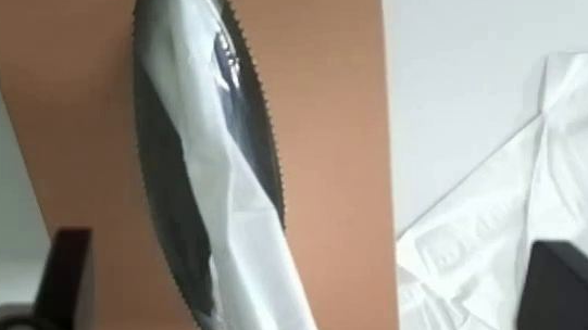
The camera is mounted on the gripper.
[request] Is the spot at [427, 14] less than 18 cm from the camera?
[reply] no
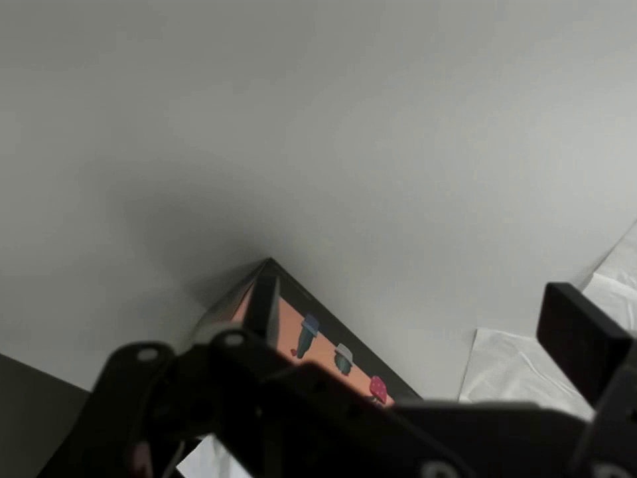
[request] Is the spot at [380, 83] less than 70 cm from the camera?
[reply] yes
